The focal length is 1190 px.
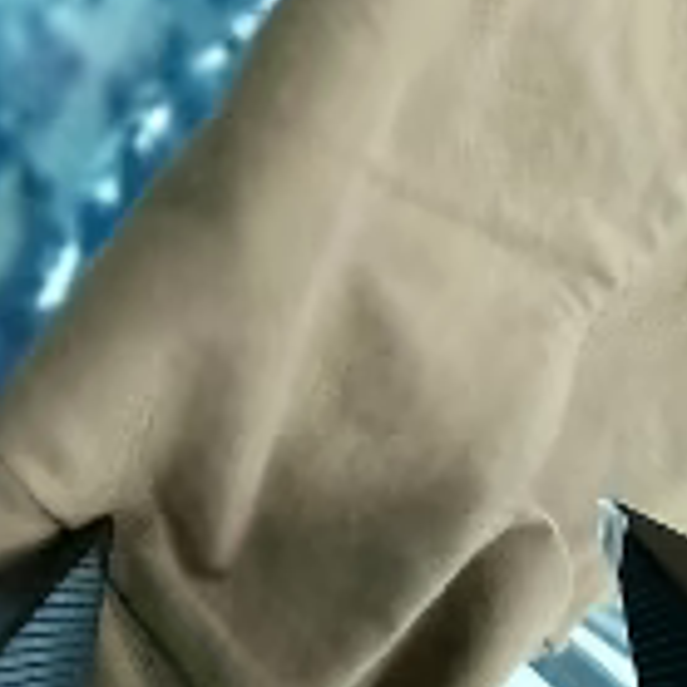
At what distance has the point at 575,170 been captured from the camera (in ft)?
0.73

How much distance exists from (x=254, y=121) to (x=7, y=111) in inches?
1.38

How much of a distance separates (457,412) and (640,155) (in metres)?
0.06

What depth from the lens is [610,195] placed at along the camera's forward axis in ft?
0.76

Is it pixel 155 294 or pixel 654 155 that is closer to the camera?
pixel 155 294

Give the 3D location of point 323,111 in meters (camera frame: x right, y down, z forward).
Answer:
(-0.003, -0.033, 0.172)

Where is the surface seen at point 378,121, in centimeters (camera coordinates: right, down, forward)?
(0.5, -3.4, 18.2)

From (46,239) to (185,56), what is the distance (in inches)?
1.20

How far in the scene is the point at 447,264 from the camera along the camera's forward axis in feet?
0.69

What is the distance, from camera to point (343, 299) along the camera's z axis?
0.19 metres

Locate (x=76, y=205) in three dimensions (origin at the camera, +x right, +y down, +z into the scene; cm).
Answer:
(-3.5, -1.8, 15.8)

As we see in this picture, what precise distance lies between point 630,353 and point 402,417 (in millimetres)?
81

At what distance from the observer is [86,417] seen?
16.4cm

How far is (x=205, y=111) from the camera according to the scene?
6.50 inches

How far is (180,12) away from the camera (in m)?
0.16

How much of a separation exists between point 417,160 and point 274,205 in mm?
34

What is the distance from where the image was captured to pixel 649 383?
11.11 inches

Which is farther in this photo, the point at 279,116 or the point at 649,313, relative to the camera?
the point at 649,313

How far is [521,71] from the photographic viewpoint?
0.20 metres

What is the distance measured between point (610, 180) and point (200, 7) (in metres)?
0.10

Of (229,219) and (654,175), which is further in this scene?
(654,175)
